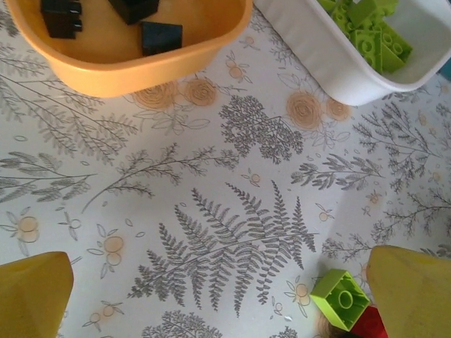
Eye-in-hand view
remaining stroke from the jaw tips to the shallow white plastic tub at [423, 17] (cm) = 28.8
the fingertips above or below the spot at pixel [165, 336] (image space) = above
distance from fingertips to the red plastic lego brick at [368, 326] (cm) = 21.1
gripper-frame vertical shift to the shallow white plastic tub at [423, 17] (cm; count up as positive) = 6.7
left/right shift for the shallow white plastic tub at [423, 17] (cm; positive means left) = -22.7
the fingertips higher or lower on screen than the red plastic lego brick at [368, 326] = higher
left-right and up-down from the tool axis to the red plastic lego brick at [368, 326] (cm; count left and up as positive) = [-12.1, -15.2]
